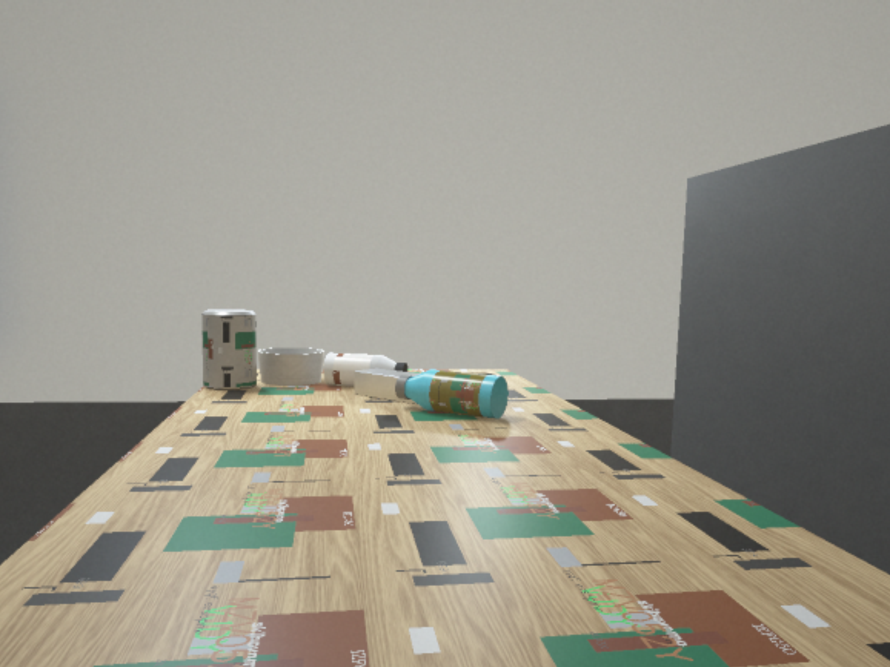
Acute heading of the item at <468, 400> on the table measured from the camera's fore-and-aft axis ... 61°
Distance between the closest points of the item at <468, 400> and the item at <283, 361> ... 9 in
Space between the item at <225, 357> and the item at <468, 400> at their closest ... 10 in
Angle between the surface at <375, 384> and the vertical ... 0°
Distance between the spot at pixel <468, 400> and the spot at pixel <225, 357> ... 15 in
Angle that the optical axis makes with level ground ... 4°
